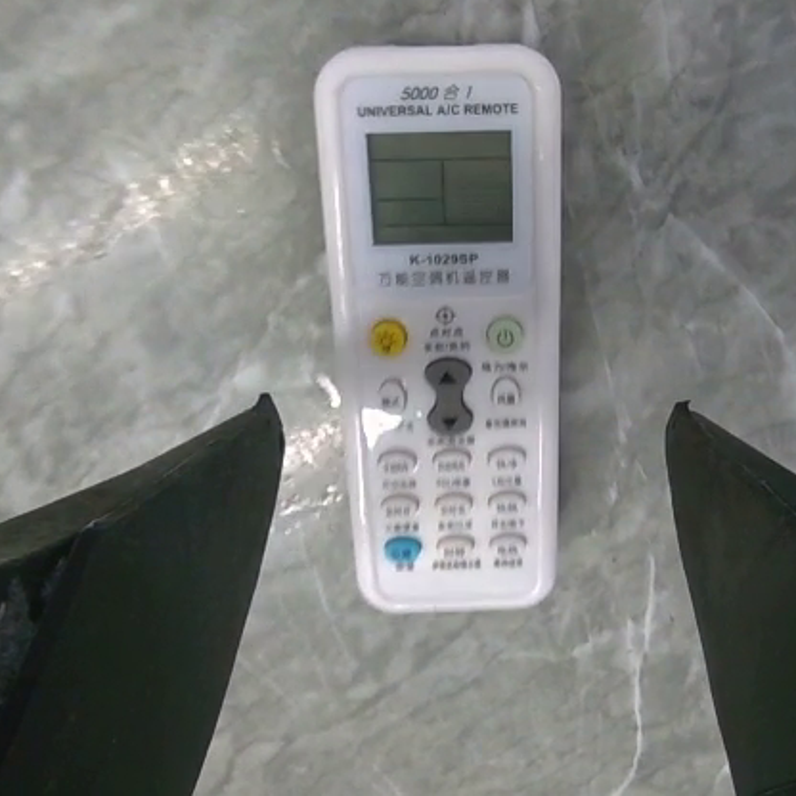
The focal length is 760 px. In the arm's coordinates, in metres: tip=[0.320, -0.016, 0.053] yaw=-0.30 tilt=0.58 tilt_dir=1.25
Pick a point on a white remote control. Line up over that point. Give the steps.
White remote control: at (437, 136)
Spot straight below the gripper: (471, 391)
Offset right in the image ≈ -0.006 m
Offset up in the image ≈ 0.055 m
Image right, in the arm's axes = (cos(yaw), sin(yaw)) = (cos(-0.30), sin(-0.30)) = (0.955, -0.296)
Image up, in the arm's axes = (-sin(yaw), cos(yaw)) = (0.296, 0.955)
Move = offset right * image right + offset up * image up = -0.006 * (0.955, -0.296) + 0.055 * (0.296, 0.955) = (0.011, 0.054) m
New position = tip + move = (0.320, -0.016) + (0.011, 0.054) = (0.331, 0.038) m
Distance to move = sqrt(0.011^2 + 0.054^2) = 0.055 m
Lined up to begin with (within 0.02 m)? 0.055 >= 0.02, so no
